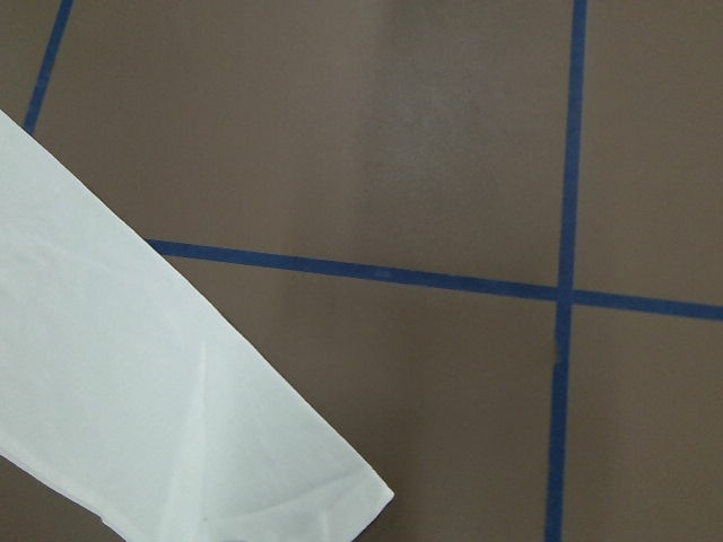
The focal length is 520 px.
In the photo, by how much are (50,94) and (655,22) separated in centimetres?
45.9

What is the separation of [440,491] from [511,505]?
0.043 m

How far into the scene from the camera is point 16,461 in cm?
34.2

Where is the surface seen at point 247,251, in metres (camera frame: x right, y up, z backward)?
(-0.080, 0.013, -0.364)

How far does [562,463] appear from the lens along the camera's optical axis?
12.67 inches

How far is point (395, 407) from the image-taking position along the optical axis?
1.098ft

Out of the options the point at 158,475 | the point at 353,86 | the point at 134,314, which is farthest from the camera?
the point at 353,86

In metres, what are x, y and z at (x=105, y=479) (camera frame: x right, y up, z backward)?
(-0.166, -0.135, -0.336)

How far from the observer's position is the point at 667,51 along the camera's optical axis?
0.377 m

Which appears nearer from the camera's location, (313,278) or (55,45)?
(313,278)

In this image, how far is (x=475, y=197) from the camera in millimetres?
362

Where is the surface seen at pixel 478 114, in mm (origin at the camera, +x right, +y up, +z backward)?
(83, 111, -376)

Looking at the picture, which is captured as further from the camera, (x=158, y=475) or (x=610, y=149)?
(x=610, y=149)

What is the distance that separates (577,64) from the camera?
379 mm

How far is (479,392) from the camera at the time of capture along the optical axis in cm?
33.4

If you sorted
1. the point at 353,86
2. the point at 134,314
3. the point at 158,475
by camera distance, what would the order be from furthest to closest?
the point at 353,86
the point at 134,314
the point at 158,475

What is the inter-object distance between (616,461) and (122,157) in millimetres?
394

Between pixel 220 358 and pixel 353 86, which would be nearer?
pixel 220 358

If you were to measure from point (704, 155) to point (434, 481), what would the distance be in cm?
28.6

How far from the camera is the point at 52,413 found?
1.140ft

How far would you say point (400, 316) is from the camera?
1.139 feet

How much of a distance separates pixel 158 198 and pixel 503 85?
26.2cm

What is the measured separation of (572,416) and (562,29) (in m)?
0.276
